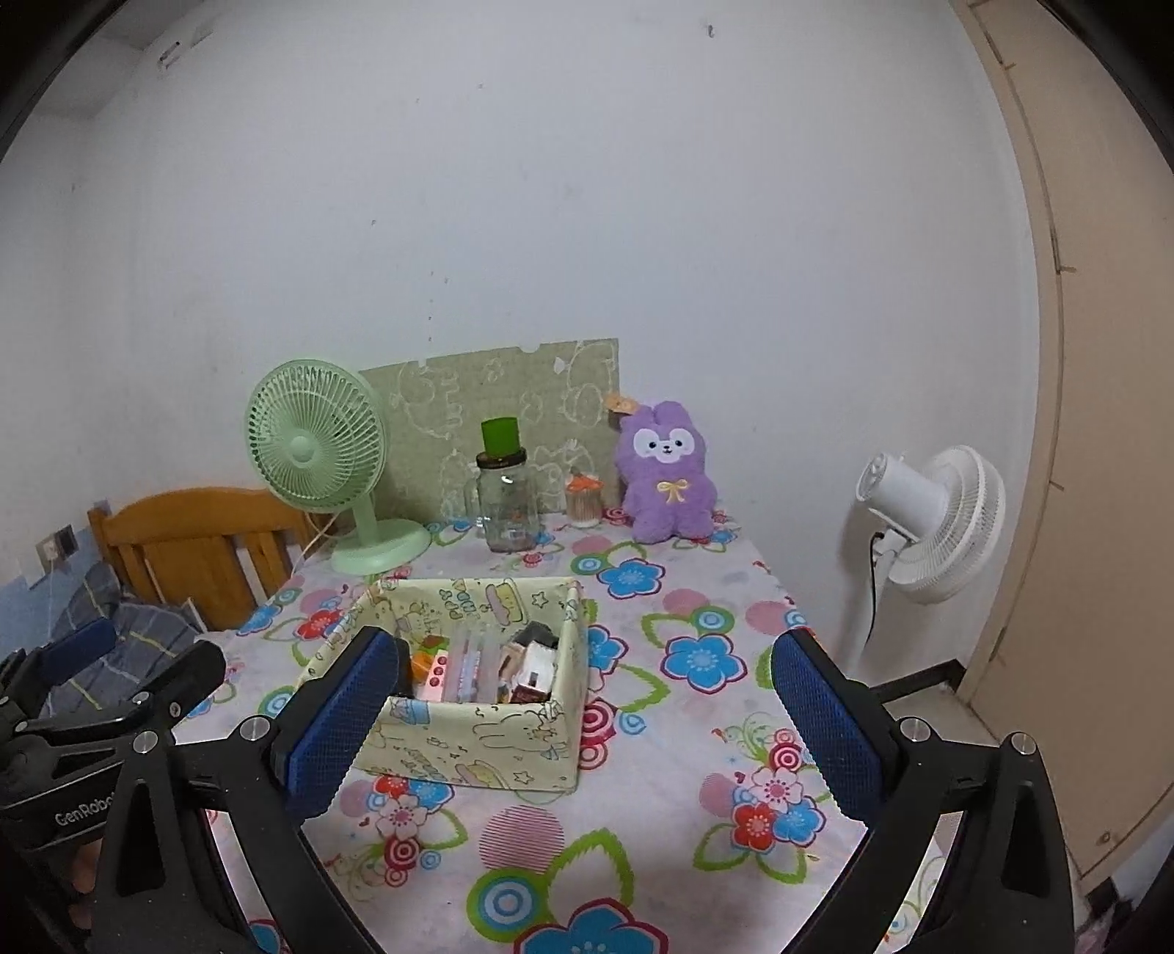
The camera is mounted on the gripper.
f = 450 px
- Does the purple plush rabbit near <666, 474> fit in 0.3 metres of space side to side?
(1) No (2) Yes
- 2
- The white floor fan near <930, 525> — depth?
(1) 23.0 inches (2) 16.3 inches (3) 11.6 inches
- 1
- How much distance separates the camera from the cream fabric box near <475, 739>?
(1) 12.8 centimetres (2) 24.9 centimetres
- 2
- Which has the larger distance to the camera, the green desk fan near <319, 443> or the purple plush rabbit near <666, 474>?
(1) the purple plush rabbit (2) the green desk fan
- 1
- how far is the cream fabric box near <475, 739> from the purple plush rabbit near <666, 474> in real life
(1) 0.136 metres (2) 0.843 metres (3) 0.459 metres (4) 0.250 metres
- 3
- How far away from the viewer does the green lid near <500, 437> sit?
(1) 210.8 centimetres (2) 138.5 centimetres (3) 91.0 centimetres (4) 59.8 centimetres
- 4
